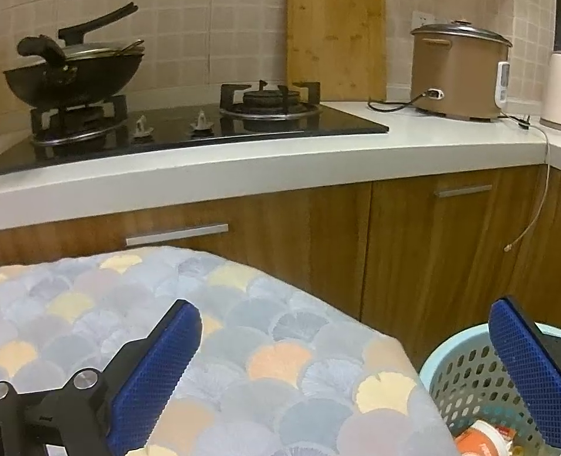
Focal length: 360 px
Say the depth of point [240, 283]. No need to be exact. ~39 centimetres
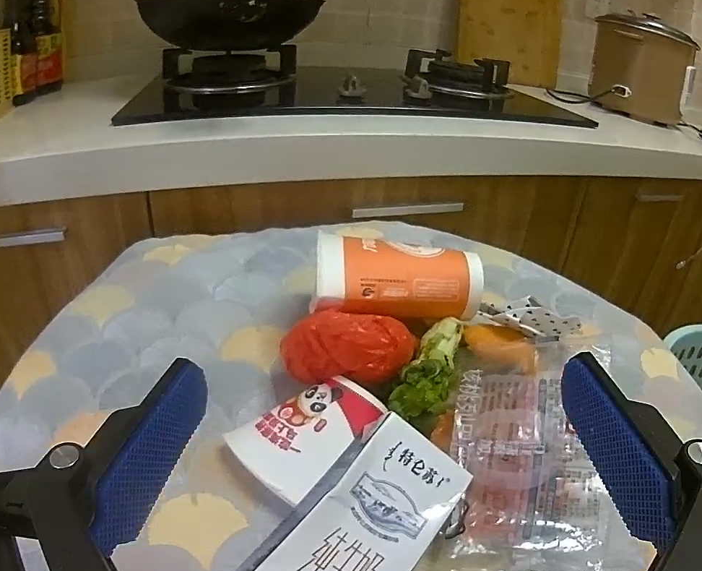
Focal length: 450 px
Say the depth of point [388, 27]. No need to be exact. ~90 centimetres
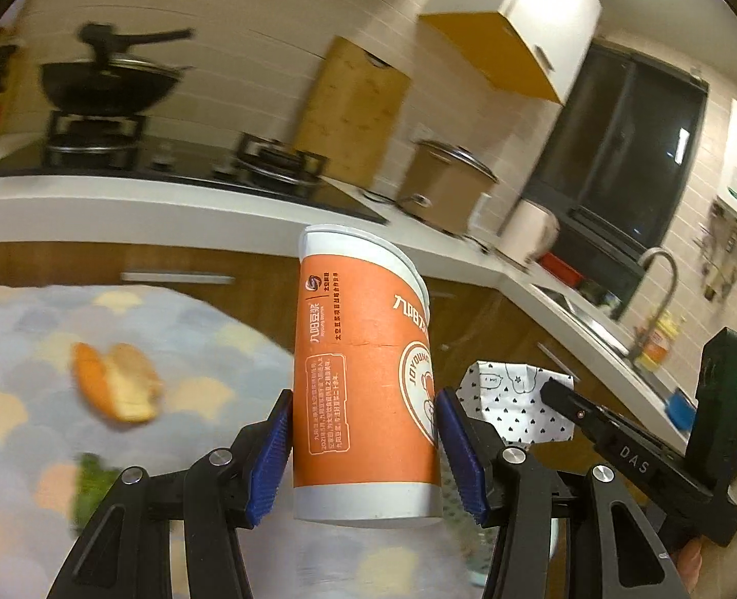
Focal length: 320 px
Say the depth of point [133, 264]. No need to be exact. ~29 centimetres
